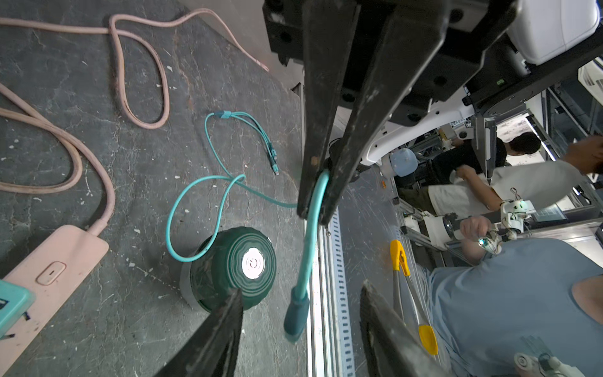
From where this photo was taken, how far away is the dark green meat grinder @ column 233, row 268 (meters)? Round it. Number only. 0.21
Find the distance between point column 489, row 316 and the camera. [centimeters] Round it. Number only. 74
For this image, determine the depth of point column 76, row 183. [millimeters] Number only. 238
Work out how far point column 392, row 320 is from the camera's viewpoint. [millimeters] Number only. 70
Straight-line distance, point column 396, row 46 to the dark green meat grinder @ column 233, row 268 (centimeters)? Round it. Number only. 21
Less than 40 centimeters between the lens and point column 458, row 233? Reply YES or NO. NO
